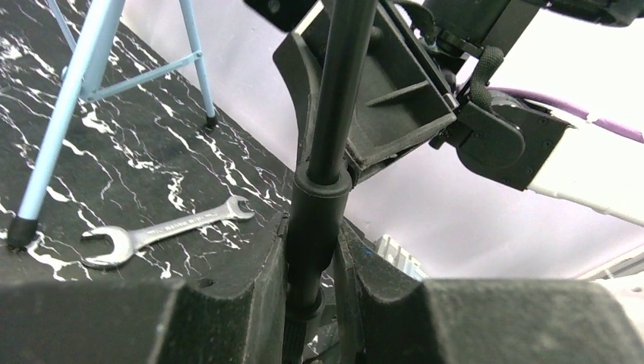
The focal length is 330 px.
closer: the spot at (199, 184) or the spot at (495, 272): The spot at (199, 184)
closer: the spot at (201, 133) or the spot at (540, 124): The spot at (540, 124)
closer: the spot at (607, 215) or the spot at (279, 306): The spot at (279, 306)
